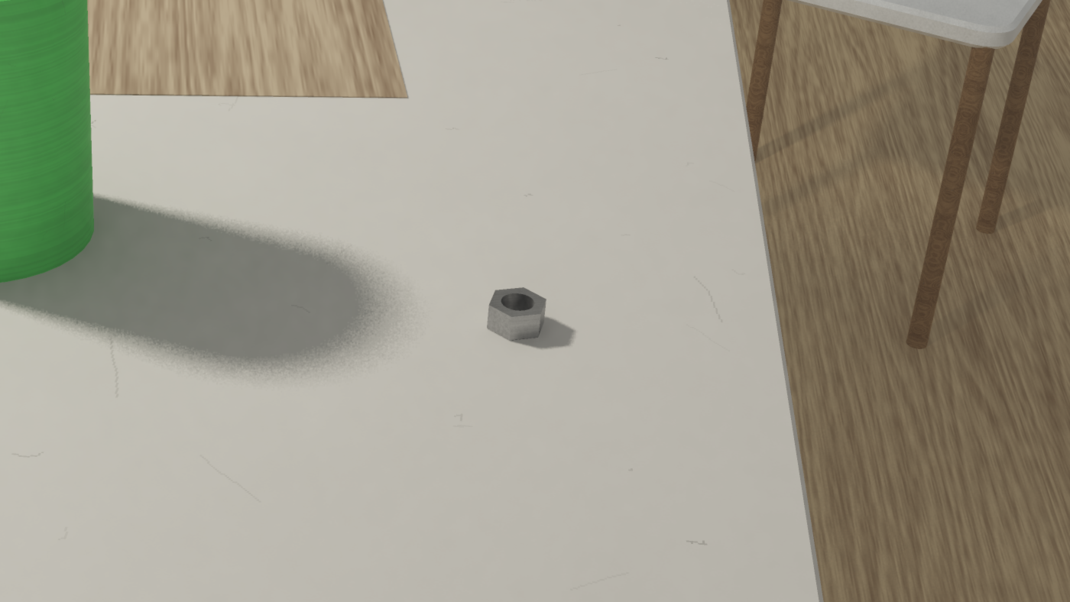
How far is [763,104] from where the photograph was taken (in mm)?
2948

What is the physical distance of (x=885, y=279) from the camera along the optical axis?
272.3 centimetres

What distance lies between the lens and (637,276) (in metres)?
0.751

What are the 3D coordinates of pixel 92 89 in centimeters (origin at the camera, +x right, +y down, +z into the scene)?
(-19.4, -9.3, 84.8)

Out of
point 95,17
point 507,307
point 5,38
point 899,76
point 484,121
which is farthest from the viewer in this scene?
point 899,76

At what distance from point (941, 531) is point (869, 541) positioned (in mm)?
92

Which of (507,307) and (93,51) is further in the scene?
(93,51)

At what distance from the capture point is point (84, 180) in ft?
2.357

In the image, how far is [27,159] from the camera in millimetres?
686

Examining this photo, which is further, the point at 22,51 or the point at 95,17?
the point at 95,17

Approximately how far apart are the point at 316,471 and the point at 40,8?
188mm

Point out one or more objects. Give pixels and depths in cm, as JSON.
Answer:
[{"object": "nut", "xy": [516, 313], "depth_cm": 69.8}]

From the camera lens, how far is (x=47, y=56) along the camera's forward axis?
67.3 cm

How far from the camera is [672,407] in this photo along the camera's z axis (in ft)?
2.210

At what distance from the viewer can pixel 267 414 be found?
64.8 centimetres

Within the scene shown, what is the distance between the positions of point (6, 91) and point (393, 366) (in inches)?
6.45

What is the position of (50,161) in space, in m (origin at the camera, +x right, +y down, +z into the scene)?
(-0.173, -0.050, 0.694)

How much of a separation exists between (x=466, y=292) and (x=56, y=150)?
0.158 metres
